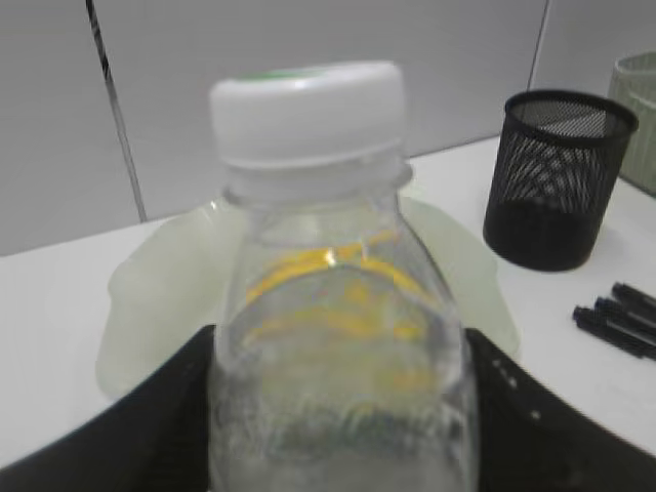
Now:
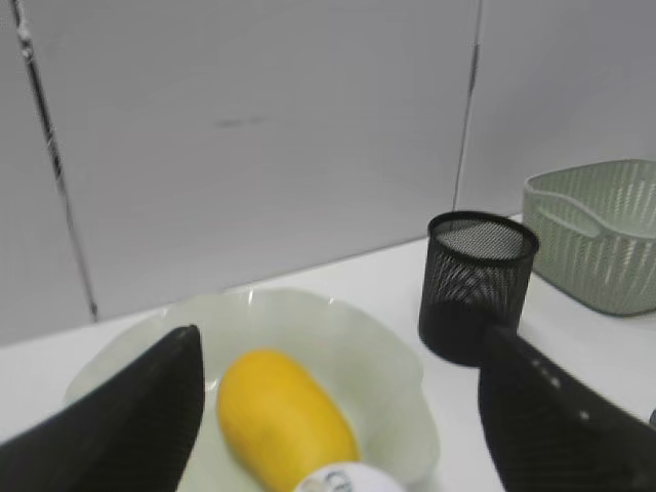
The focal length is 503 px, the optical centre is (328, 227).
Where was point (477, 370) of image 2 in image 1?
[553, 269]
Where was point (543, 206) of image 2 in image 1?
[636, 91]
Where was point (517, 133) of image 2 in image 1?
[602, 14]
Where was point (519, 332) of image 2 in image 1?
[601, 232]
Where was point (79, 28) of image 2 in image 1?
out of view
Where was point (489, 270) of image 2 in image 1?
[578, 151]
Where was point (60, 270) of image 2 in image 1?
[105, 163]
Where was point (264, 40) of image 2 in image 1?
out of view
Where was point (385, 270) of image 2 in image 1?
[446, 171]
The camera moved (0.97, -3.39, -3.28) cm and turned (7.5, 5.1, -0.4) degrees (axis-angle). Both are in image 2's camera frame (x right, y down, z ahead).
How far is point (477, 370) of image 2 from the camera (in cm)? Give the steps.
In image 1: (553, 269)
Lens distortion: small
Corrected for the turn = (553, 269) rotated by (-7.5, -5.1, 0.4) degrees = (504, 335)
Parallax in y = 335 − 370 = -35 px
Pixels from centre = 335 − 227 = 108 px
Depth = (focal length × move down − pixels from centre × move ahead) / parallax = (503 × (-3.39) − 108 × (-3.28)) / (-35) = (-1705.17 − (-354.24)) / (-35) = -1350.93 / (-35) = 38.6 cm
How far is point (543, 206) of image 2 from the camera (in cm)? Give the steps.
In image 1: (636, 91)
Lens distortion: small
Corrected for the turn = (636, 91) rotated by (-7.5, -5.1, 0.4) degrees = (571, 166)
Parallax in y = 166 − 206 = -40 px
Pixels from centre = 166 − 227 = -61 px
Depth = (focal length × move down − pixels from centre × move ahead) / parallax = (503 × (-3.39) − (-61) × (-3.28)) / (-40) = (-1705.17 − 200.08) / (-40) = -1905.25 / (-40) = 47.6 cm
